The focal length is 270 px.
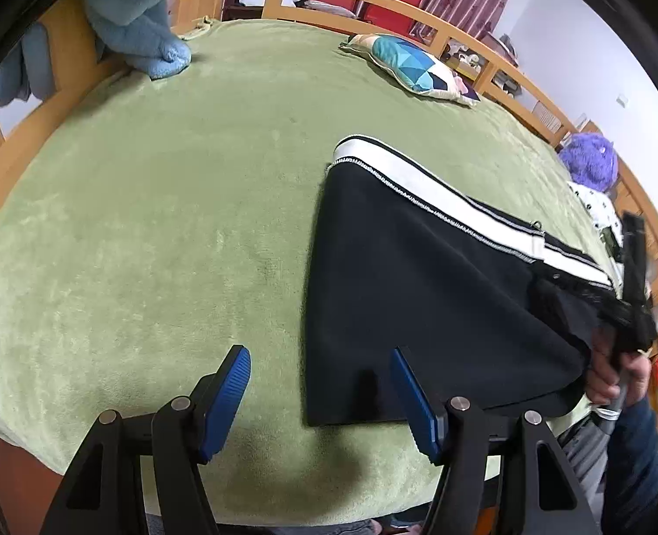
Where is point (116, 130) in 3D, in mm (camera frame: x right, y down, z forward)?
(-271, -183, 230)

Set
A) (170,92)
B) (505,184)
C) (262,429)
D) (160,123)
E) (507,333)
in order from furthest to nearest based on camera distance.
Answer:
(505,184) > (170,92) > (160,123) > (507,333) > (262,429)

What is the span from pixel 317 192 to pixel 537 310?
0.28 meters

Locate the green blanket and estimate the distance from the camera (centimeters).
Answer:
(149, 240), 17.5 centimeters

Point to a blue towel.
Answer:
(146, 31)

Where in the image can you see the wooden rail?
(376, 0)

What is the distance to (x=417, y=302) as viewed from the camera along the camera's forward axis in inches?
8.00

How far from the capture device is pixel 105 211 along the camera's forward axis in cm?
17.4

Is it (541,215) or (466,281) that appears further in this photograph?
(541,215)

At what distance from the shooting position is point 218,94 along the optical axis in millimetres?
318

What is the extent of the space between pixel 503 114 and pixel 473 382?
4.081 feet

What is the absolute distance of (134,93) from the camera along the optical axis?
0.28 meters

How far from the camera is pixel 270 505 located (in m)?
0.11

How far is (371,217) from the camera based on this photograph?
0.737 ft

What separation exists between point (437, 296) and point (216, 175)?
22.7 cm

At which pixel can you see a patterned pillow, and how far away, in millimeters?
[411, 66], 503 millimeters

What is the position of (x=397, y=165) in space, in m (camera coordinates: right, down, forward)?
(0.069, -0.103, 0.250)

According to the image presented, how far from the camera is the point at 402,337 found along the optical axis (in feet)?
0.61

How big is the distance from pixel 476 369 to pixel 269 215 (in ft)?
0.71

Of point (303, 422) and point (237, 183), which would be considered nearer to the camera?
point (303, 422)

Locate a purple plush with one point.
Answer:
(590, 158)

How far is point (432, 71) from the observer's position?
1.685 ft
